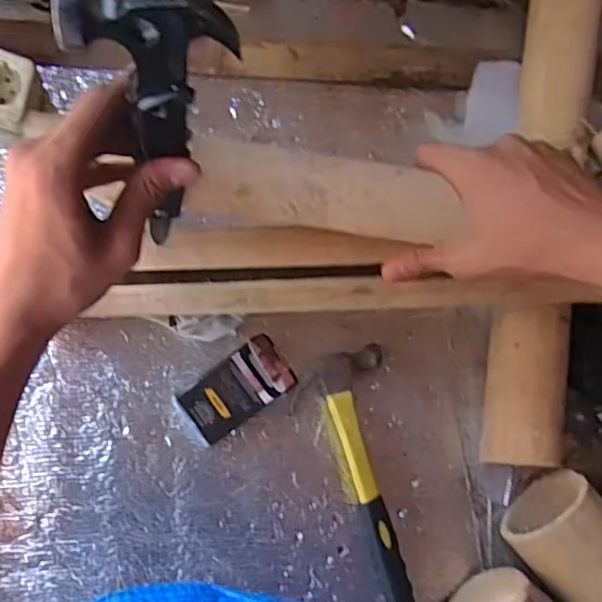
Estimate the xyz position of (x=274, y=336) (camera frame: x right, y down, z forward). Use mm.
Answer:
(-27, 35, 539)

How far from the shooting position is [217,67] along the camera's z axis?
584mm

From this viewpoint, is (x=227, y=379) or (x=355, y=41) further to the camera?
(x=355, y=41)

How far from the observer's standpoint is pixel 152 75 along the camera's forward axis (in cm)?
26.2

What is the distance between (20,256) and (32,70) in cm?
30.0

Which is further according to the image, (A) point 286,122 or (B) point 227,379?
(A) point 286,122

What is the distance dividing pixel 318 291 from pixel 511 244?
0.472ft

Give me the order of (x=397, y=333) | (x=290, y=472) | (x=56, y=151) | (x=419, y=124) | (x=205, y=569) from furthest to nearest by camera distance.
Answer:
(x=419, y=124) > (x=397, y=333) > (x=290, y=472) > (x=205, y=569) > (x=56, y=151)

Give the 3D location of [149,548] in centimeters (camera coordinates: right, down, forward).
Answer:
(-12.8, 21.0, 44.9)

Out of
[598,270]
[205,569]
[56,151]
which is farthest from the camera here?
[205,569]

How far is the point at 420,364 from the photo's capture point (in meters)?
0.57

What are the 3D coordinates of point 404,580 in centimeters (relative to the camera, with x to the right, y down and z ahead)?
(8.9, 24.5, 49.4)

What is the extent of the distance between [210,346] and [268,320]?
59mm

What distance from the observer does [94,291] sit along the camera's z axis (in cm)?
29.7

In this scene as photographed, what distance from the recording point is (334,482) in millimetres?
515

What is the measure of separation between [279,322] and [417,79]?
29.2 cm

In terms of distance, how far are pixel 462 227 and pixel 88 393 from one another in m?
0.32

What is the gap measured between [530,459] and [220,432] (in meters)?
0.26

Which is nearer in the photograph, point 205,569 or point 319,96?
point 205,569

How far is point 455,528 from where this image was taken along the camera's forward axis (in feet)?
1.76

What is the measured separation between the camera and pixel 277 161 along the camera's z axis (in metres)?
0.41

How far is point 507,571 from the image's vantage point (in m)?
0.50

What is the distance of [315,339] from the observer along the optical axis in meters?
0.55
